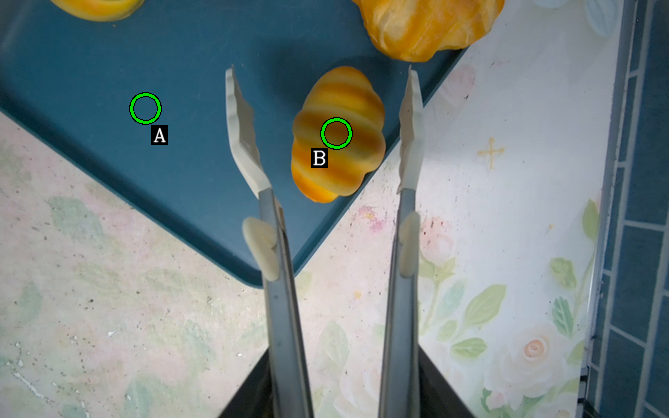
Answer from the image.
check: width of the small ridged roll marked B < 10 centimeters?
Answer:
yes
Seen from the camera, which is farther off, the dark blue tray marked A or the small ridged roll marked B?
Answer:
dark blue tray
